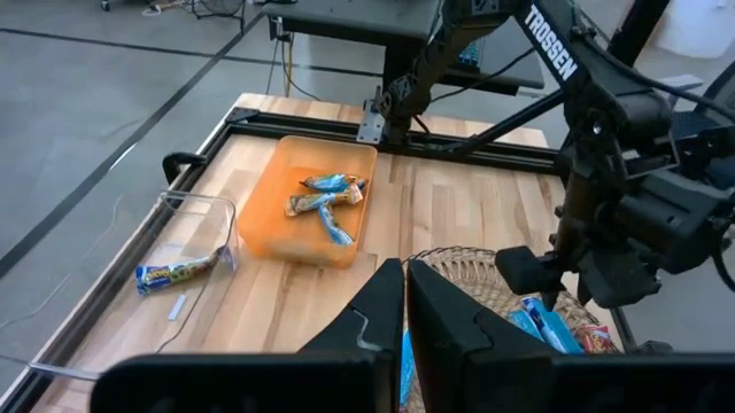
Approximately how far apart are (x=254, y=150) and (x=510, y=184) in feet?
1.748

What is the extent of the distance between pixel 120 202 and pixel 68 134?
77.8cm

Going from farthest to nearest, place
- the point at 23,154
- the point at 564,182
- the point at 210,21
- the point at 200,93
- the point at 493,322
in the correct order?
the point at 210,21 > the point at 200,93 > the point at 23,154 > the point at 564,182 > the point at 493,322

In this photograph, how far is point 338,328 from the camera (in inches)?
2.58

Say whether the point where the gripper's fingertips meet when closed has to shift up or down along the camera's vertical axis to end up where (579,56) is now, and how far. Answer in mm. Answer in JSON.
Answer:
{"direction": "up", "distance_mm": 169}

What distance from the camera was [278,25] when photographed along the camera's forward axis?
3.491 feet

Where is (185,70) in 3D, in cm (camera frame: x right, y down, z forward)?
(-140.9, -106.4, 281.0)

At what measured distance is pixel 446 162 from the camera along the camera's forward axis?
0.791 meters

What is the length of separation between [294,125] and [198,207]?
0.292m

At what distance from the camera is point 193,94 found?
8.462ft

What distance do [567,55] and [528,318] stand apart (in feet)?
1.117

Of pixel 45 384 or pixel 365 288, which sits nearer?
pixel 365 288

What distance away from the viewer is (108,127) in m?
2.249

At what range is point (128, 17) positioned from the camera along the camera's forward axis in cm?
344.4

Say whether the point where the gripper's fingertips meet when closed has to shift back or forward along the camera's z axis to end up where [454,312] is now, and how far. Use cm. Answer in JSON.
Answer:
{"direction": "back", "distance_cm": 3.8}

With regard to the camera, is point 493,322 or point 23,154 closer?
point 493,322

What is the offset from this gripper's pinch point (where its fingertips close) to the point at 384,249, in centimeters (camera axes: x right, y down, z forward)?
(1.2, 4.6, 50.3)

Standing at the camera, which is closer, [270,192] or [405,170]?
[270,192]

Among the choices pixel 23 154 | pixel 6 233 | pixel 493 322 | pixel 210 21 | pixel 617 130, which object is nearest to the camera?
pixel 493 322

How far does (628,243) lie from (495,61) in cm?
79.3

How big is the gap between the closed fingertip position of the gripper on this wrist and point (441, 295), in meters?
0.030

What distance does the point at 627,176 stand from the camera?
0.328 meters

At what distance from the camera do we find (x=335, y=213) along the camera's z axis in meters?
0.656

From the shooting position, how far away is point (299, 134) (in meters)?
0.811

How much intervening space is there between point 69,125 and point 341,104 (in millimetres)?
2217

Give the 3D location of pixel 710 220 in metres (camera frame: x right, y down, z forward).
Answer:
(0.270, 0.009, 0.293)

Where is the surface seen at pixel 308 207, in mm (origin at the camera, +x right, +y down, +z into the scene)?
(-108, -5, 648)
